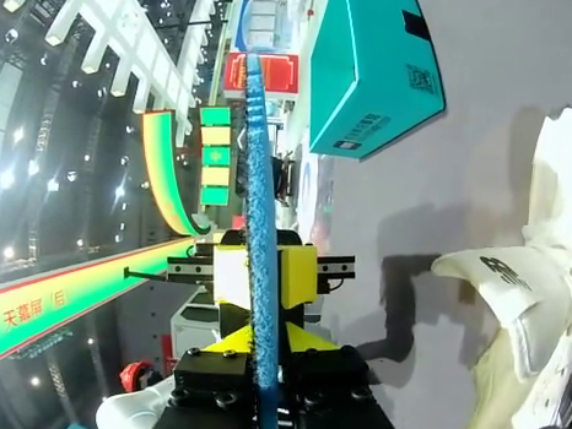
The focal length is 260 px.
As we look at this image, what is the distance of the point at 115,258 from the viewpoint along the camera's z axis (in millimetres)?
5871

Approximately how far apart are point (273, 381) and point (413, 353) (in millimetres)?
370

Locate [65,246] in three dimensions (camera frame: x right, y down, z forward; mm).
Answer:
(-4981, 654, 4319)

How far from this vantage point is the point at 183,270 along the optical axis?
171mm

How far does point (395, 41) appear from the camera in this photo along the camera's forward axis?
29.1 cm

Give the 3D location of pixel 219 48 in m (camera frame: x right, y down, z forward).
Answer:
(-2.156, -5.686, 7.332)

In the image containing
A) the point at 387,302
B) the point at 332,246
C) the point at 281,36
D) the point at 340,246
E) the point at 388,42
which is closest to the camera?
the point at 388,42

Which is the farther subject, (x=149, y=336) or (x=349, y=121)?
(x=149, y=336)

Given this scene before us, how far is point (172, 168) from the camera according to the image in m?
7.164

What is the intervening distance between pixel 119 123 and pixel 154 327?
5.966m

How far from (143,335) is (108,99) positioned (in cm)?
676.4

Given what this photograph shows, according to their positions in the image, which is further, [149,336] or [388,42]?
[149,336]

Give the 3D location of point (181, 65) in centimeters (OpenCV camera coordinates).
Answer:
(-338.5, -504.0, 715.4)

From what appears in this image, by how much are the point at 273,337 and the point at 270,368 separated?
0.011 m

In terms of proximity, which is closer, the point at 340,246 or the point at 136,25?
the point at 340,246

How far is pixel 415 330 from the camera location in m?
0.341

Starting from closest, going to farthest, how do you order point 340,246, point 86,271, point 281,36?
point 340,246 → point 86,271 → point 281,36

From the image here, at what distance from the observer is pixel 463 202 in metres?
0.273

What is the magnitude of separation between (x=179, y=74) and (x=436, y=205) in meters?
9.088

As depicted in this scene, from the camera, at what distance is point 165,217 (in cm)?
747.6

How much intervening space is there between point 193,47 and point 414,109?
940.2 centimetres

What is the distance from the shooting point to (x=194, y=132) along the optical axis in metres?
7.580

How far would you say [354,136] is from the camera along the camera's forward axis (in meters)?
0.480
